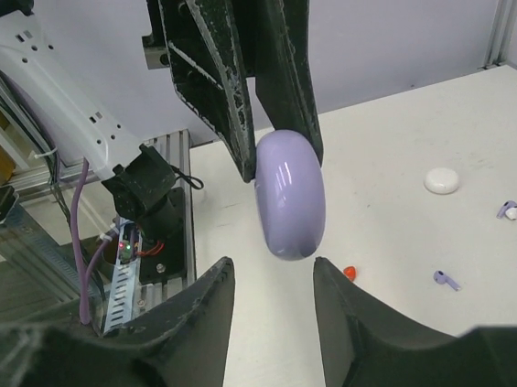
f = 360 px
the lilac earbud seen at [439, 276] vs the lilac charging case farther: The lilac earbud.
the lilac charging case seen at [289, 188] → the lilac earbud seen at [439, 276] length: 14.7 inches.
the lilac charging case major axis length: 1.9 inches.
